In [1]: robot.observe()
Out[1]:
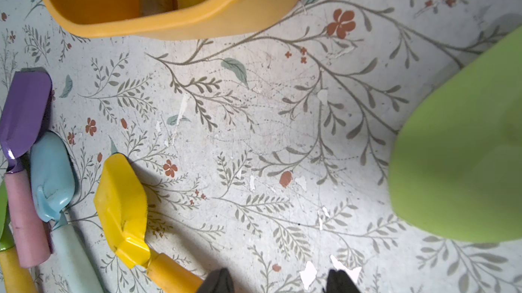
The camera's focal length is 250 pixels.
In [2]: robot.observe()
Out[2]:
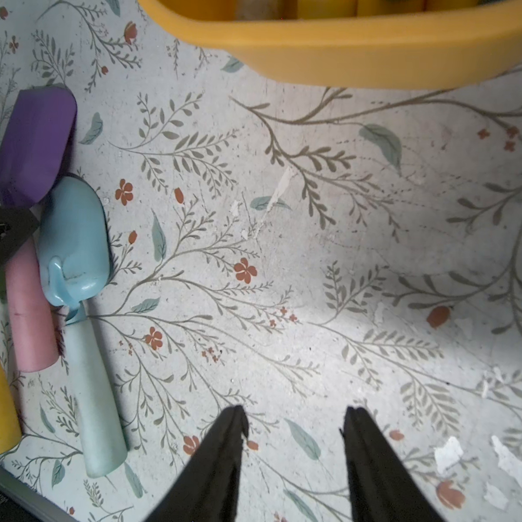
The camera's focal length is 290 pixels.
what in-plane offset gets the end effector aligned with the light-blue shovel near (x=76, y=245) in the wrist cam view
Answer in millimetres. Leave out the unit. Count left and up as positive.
156, 2
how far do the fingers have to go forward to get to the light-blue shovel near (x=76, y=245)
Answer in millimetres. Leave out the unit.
124
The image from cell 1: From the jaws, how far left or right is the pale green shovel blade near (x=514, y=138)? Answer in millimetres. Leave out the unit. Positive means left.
-107
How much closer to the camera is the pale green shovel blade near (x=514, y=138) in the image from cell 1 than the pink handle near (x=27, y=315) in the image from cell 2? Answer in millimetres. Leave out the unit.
106
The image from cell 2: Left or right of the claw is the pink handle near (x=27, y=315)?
left
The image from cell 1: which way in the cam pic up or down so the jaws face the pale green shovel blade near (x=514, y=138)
up
